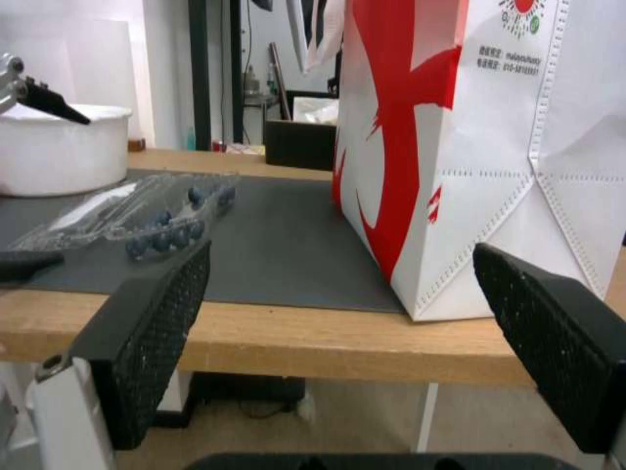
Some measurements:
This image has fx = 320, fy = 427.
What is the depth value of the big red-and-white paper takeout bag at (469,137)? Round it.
23 cm
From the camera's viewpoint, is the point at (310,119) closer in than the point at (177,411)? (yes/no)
yes
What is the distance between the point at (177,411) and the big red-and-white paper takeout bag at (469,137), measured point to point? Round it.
119 cm
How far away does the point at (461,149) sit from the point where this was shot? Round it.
23 cm
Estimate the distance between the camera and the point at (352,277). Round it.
33 cm
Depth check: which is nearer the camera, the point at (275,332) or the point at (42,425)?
the point at (42,425)
